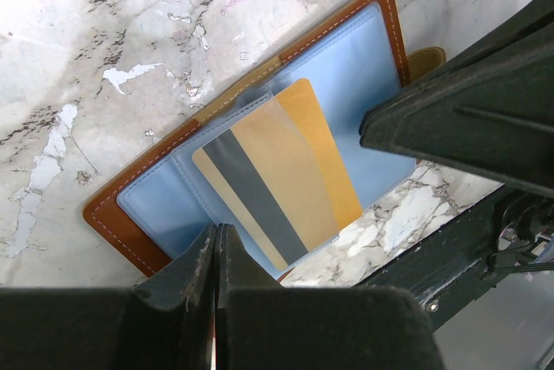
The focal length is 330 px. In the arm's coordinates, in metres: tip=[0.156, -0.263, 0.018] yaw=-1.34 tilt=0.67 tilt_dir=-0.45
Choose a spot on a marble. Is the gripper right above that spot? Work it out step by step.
Marble: pixel (51, 84)
Going straight down, the gripper lands at: (211, 222)
Error right in the image ~ -0.056 m
Error up in the image ~ 0.063 m
Image right, in the arm's axes = (cos(yaw), sin(yaw)) = (cos(-1.34), sin(-1.34)) = (0.229, -0.973)
Image up, in the arm's axes = (-sin(yaw), cos(yaw)) = (0.973, 0.229)
Move = error right * image right + error up * image up = -0.056 * (0.229, -0.973) + 0.063 * (0.973, 0.229) = (0.048, 0.069) m
Goal = tip + move = (0.156, -0.263) + (0.048, 0.069) = (0.204, -0.194) m
Distance to move = sqrt(0.048**2 + 0.069**2) = 0.084 m
Lined up (within 0.02 m)? 0.084 >= 0.02, so no
